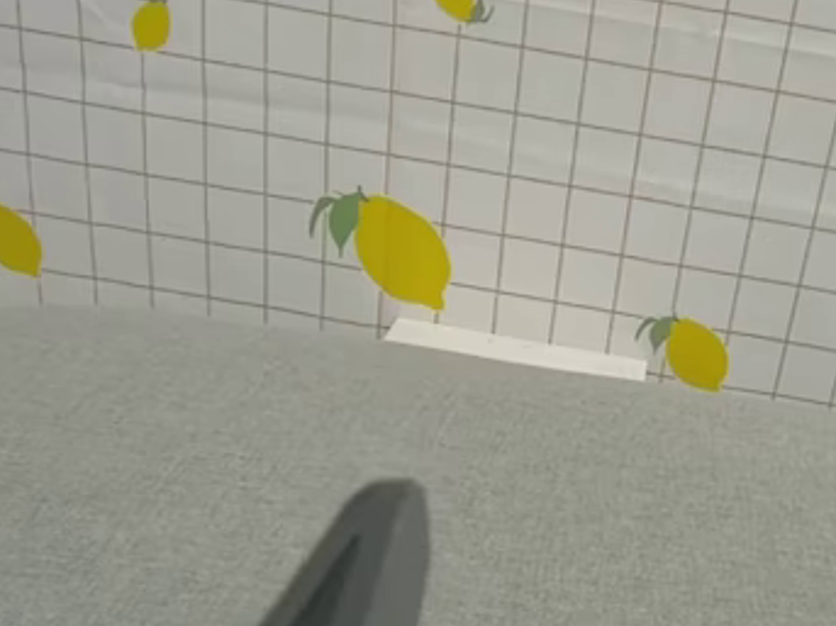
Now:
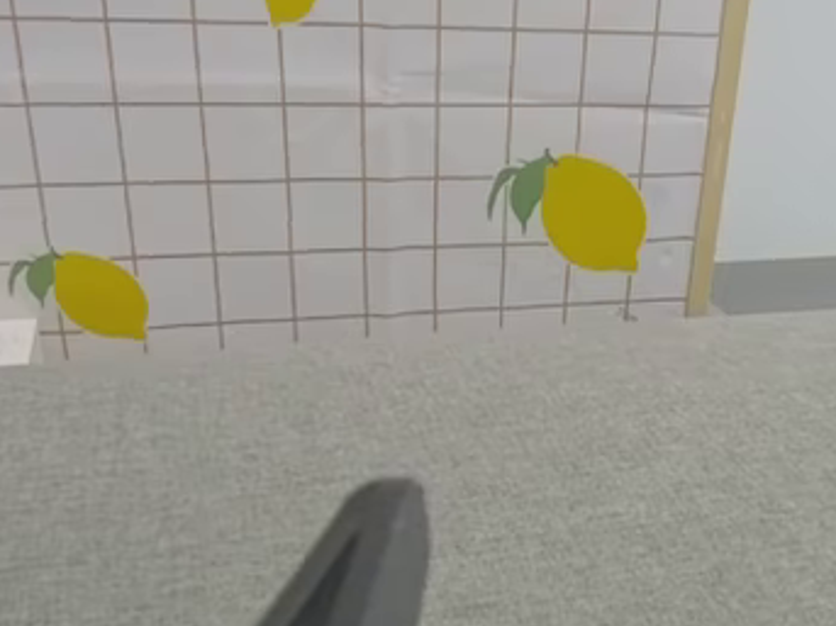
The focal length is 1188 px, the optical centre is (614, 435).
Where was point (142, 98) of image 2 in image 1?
[771, 216]
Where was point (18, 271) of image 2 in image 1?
[646, 324]
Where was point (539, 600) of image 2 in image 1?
out of view
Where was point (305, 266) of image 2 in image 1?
out of view
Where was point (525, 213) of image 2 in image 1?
out of view
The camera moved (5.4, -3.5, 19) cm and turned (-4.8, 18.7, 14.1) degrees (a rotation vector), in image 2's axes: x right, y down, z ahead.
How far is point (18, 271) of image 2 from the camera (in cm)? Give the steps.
Match in image 1: (646, 324)
Lens distortion: small
Without the rotation = (646, 324) rotated by (4.8, -18.7, -14.1) degrees = (206, 260)
Shift in x = 206 − 18 = 188 px
Pixels from centre = 206 − 614 = -408 px
Depth = (focal length × move right − pixels from centre × move ahead) / shift = (1188 × 5.4 − (-408) × 19) / 188 = (6415.2 − (-7752)) / 188 = 14167.2 / 188 = 75.4 cm
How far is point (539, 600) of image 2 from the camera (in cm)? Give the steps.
Match in image 1: out of view, so can't triangulate
Depth by eye ≈ 21.7 cm
